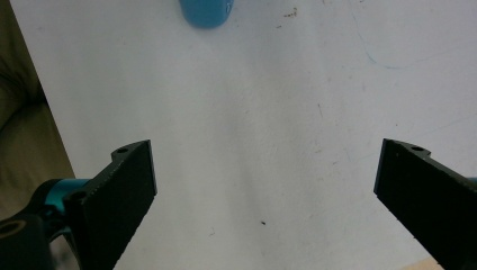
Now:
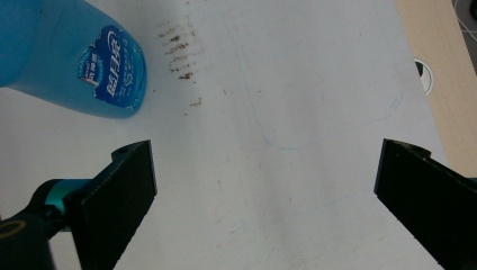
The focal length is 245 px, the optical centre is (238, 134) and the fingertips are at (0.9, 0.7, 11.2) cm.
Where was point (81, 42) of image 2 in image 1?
out of view
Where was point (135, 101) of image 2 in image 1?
[227, 4]
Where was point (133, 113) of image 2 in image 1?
[221, 21]
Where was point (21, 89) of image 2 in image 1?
out of view
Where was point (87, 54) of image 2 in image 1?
out of view
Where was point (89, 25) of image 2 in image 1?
out of view
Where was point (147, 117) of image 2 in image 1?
[235, 30]
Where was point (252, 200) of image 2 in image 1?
[356, 126]
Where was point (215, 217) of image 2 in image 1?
[315, 146]
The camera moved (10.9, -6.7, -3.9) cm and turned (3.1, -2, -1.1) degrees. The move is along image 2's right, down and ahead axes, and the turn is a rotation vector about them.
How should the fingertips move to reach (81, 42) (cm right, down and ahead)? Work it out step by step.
Match in image 1: out of view, so can't triangulate
Depth by eye ~ 15.7 cm
Right of the camera ~ -10.2 cm
Down from the camera ~ -6.0 cm
From the fingertips = (right, down, depth) - fingertips = (-10.2, -6.0, 15.7) - (0.9, 0.7, 11.2) = (-11.1, -6.7, 4.5) cm
Between the fingers? no
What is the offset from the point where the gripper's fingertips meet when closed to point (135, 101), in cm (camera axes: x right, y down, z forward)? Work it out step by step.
Match in image 1: (227, 4)
Lens distortion: small
Without the rotation = (227, 4) rotated by (-3.1, 2, 1.1) degrees = (238, 21)
Shift in x = 238 - 135 = 103 px
Pixels from centre = 238 - 238 = 0 px
Depth = (focal length * move right - pixels from centre * move ahead) / shift = (245 * 10.9 - 0 * (-3.9)) / 103 = (2670.5 - 0) / 103 = 2670.5 / 103 = 25.9 cm
Right of the camera = (x - centre x) * depth / focal length = (135 - 238) * 25.9 / 245 = -10.9 cm
Down from the camera = (y - centre y) * depth / focal length = (101 - 134) * 25.9 / 245 = -3.5 cm
From the fingertips = (right, down, depth) - fingertips = (-10.9, -3.5, 25.9) - (0.9, 0.7, 11.2) = (-11.8, -4.2, 14.7) cm
Between the fingers? no
